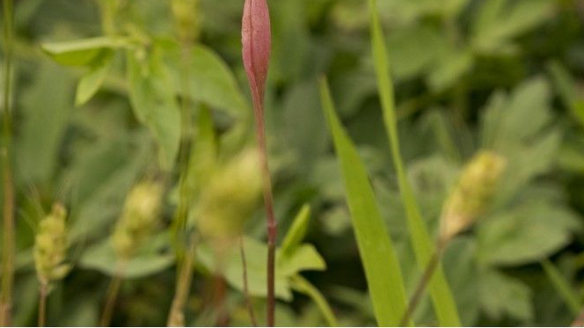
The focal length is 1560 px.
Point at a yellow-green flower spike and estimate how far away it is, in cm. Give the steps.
Location: (229, 199)
Edges: (210, 240), (253, 149)
Size in pixels = √((253 − 210)² + (240 − 149)²) = 101 px
Actual size ≈ 1.8 cm
Depth = focal length × actual size ÷ size in pixels = 1560 × 1.8 ÷ 101 = 27.8 cm
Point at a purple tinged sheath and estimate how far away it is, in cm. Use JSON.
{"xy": [255, 40], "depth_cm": 33.1}
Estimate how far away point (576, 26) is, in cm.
50.0
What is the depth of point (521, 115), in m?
0.439
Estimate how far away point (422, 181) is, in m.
0.419
